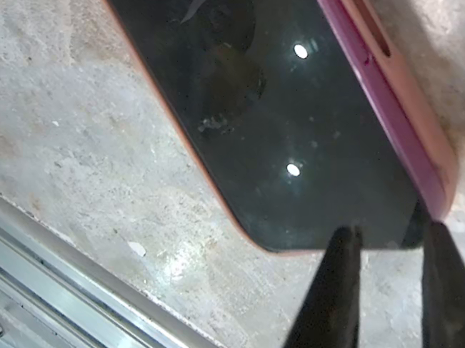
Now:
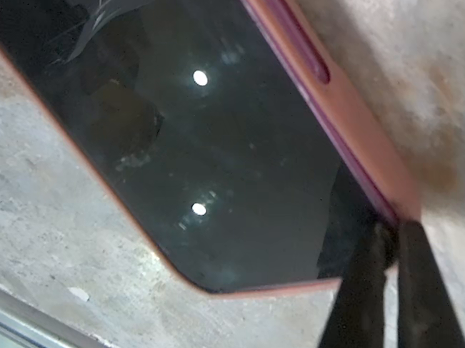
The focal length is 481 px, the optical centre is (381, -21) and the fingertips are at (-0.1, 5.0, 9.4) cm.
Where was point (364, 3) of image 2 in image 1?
out of view
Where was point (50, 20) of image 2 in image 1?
out of view
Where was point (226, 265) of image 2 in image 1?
[284, 225]
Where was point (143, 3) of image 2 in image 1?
out of view
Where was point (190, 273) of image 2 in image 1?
[251, 231]
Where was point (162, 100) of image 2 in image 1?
[266, 64]
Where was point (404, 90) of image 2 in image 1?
[446, 66]
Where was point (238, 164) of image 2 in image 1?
[299, 134]
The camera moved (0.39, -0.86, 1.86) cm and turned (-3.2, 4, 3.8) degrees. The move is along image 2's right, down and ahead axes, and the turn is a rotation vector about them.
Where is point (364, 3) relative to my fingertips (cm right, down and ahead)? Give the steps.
Same point in image 1: out of view, so can't triangulate
Estimated depth ~ 8.9 cm
Right of the camera = (x - centre x) * depth / focal length = (364 - 381) * 8.9 / 481 = -0.3 cm
Down from the camera = (y - centre y) * depth / focal length = (3 - (-21)) * 8.9 / 481 = 0.4 cm
Offset = (right, down, depth) - fingertips = (-0.3, 0.4, 8.9) - (-0.1, 5.0, 9.4) = (-0.2, -4.6, -0.5) cm
If I closed now, would that point be between the fingertips? no
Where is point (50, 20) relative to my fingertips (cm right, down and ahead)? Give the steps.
Same point in image 1: out of view, so can't triangulate
Estimated depth ~ 10.3 cm
Right of the camera = (x - centre x) * depth / focal length = (50 - 381) * 10.3 / 481 = -7.1 cm
Down from the camera = (y - centre y) * depth / focal length = (20 - (-21)) * 10.3 / 481 = 0.9 cm
Offset = (right, down, depth) - fingertips = (-7.1, 0.9, 10.3) - (-0.1, 5.0, 9.4) = (-7.0, -4.1, 0.9) cm
If I closed now, would that point be between the fingertips? no
